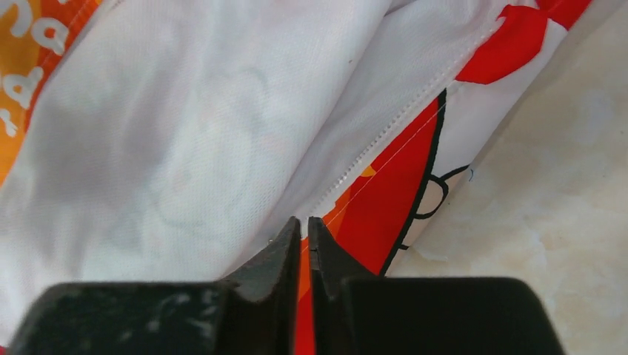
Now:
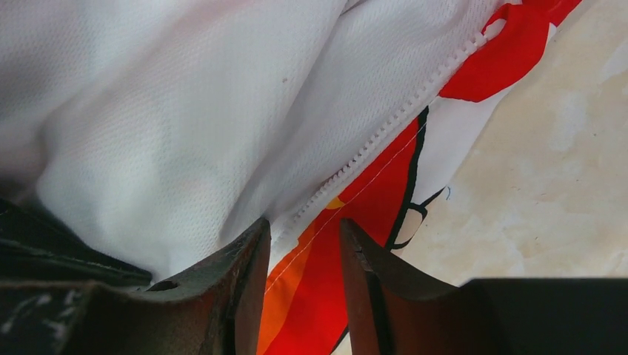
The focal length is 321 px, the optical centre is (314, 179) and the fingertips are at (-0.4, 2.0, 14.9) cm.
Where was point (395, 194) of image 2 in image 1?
[417, 165]
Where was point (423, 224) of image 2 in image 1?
[445, 201]
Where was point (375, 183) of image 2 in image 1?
[401, 152]
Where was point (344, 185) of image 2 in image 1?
[376, 153]
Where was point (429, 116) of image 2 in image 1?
[448, 98]
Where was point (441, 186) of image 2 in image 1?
[461, 164]
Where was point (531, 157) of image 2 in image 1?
[554, 149]
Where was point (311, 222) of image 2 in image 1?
[347, 188]
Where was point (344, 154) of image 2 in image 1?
[377, 124]
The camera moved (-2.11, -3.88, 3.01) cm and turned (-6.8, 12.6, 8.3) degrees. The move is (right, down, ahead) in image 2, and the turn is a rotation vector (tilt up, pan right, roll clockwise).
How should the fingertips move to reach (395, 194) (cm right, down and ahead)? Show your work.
In image 1: (417, 165)
Lens distortion: small
With the camera's turn undone = (417, 165) rotated by (6.8, -12.6, -8.3) degrees = (339, 119)
Parallax in y = 119 - 194 = -75 px
Pixels from centre = 119 - 179 = -60 px
Depth = (focal length * move down - pixels from centre * move ahead) / parallax = (321 * (-3.88) - (-60) * 3.01) / (-75) = (-1245.48 - (-180.6)) / (-75) = -1064.88 / (-75) = 14.2 cm
Right of the camera = (x - centre x) * depth / focal length = (395 - 314) * 14.2 / 321 = 3.6 cm
Down from the camera = (y - centre y) * depth / focal length = (194 - 179) * 14.2 / 321 = 0.7 cm
From the fingertips = (right, down, depth) - fingertips = (3.6, 0.7, 14.2) - (-0.4, 2.0, 14.9) = (4.0, -1.3, -0.7) cm
Would the fingertips close on that exact spot? maybe
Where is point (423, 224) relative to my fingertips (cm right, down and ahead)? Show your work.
In image 1: (445, 201)
Lens distortion: small
With the camera's turn undone = (445, 201) rotated by (6.8, -12.6, -8.3) degrees = (368, 150)
Parallax in y = 150 - 224 = -74 px
Pixels from centre = 150 - 179 = -29 px
Depth = (focal length * move down - pixels from centre * move ahead) / parallax = (321 * (-3.88) - (-29) * 3.01) / (-74) = (-1245.48 - (-87.29)) / (-74) = -1158.19 / (-74) = 15.7 cm
Right of the camera = (x - centre x) * depth / focal length = (423 - 314) * 15.7 / 321 = 5.3 cm
Down from the camera = (y - centre y) * depth / focal length = (224 - 179) * 15.7 / 321 = 2.2 cm
From the fingertips = (right, down, depth) - fingertips = (5.3, 2.2, 15.7) - (-0.4, 2.0, 14.9) = (5.7, 0.2, 0.8) cm
Would the fingertips close on that exact spot? no
